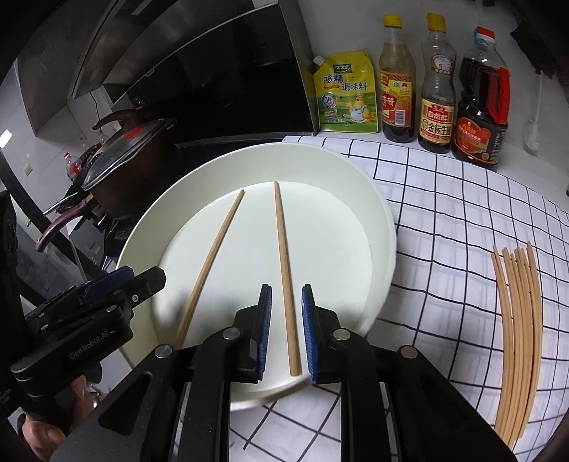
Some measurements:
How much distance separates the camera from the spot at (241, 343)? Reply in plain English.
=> Roughly 7.5cm.
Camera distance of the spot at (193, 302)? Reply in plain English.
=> It's 21.3cm away.
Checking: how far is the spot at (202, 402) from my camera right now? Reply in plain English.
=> That's 4.5cm.
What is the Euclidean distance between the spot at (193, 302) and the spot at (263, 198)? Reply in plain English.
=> I get 15.8cm.
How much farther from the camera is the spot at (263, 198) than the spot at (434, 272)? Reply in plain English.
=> Something like 9.4cm.
